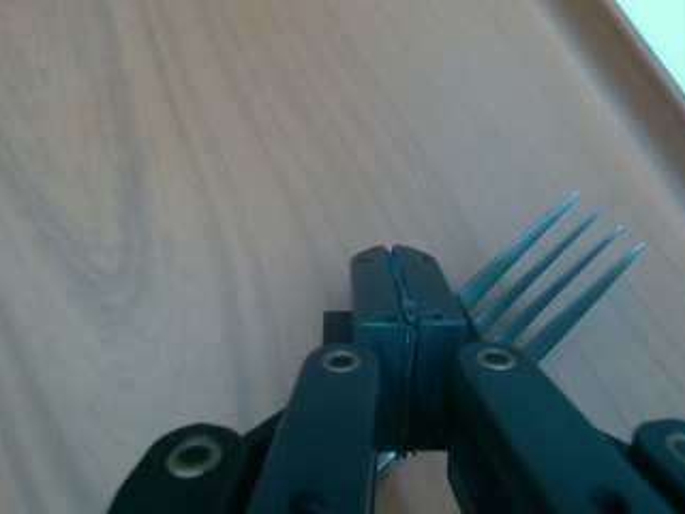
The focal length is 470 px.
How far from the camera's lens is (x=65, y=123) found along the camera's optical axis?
12.7cm

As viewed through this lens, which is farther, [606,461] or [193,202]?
[193,202]

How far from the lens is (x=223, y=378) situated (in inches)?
4.32

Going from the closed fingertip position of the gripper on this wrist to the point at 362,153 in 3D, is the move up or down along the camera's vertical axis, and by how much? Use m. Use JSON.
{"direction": "up", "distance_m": 0.035}

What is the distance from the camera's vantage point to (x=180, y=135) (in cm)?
12.7

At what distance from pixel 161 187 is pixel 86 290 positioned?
32 millimetres

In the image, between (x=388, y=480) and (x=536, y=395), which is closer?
(x=536, y=395)

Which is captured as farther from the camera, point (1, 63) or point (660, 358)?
point (1, 63)

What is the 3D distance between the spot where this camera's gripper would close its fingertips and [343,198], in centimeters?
2.6

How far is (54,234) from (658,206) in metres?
0.158

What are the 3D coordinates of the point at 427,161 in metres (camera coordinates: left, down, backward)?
(-0.023, -0.026, -0.126)

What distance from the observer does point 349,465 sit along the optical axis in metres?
0.051

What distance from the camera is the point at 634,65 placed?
0.439 ft

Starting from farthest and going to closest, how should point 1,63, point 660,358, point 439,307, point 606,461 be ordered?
point 1,63, point 660,358, point 439,307, point 606,461

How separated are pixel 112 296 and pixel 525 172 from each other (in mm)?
111

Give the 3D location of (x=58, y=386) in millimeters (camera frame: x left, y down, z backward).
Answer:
(66, 30, -109)

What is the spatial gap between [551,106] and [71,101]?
0.440 feet

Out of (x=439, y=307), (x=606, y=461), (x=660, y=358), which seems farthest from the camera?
(x=660, y=358)

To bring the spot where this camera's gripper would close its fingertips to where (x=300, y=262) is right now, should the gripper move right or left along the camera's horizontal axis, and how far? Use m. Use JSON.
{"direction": "left", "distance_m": 0.021}

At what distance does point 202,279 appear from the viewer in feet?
0.381

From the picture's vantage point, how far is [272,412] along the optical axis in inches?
4.24

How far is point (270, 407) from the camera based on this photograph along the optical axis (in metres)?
0.108

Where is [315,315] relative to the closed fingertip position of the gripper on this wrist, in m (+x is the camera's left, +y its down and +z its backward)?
(0.017, 0.008, -0.002)

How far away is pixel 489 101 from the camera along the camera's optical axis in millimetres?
131

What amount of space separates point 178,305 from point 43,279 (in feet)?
0.113

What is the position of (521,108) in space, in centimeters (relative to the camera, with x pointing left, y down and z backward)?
(-5.0, -4.2, -13.0)

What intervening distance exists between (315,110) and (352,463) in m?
0.102
